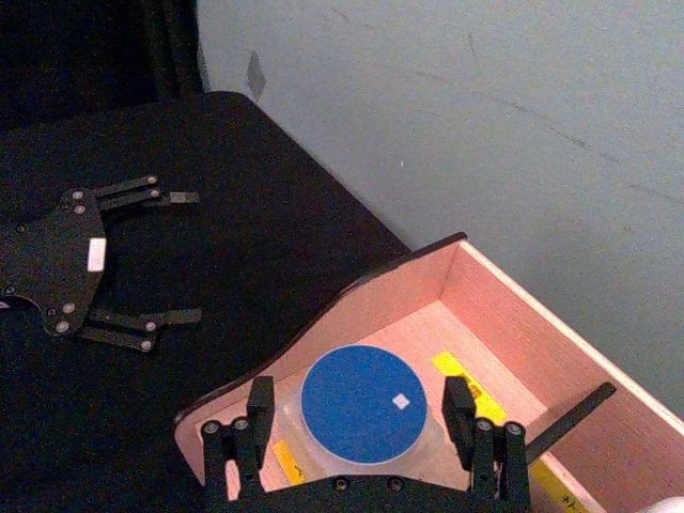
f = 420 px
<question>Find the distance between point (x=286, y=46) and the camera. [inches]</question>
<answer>That's 20.9 inches.</answer>
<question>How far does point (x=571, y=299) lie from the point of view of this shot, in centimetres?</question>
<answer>Roughly 31.2 centimetres from the viewpoint.</answer>
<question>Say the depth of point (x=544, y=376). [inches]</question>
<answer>Close to 9.0 inches.</answer>
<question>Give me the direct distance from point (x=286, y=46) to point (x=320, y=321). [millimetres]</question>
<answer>Looks like 434 millimetres.</answer>
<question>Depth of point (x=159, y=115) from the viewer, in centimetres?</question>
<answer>I'd estimate 62.7 centimetres.</answer>
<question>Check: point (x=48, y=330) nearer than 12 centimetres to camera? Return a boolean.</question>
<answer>False</answer>
